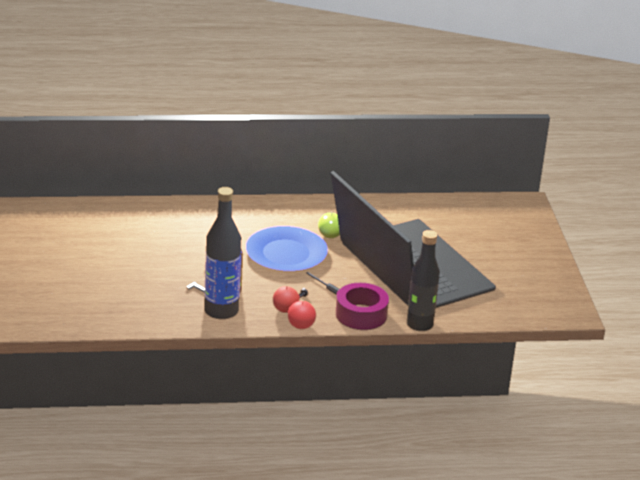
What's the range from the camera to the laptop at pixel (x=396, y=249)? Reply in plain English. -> 3.7 m from the camera.
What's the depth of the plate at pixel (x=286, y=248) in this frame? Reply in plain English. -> Maybe 3.9 m.
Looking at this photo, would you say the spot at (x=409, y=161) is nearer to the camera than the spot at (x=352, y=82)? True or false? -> True
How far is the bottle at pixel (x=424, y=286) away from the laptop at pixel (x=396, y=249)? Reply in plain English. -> 0.1 m or so.
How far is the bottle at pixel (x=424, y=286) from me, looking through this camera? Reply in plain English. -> Somewhere near 3.6 m.
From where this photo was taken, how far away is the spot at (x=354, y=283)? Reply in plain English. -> Roughly 3.8 m.
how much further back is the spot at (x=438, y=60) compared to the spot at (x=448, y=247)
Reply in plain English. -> 2.4 m.
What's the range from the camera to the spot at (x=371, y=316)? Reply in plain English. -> 3.7 m or so.
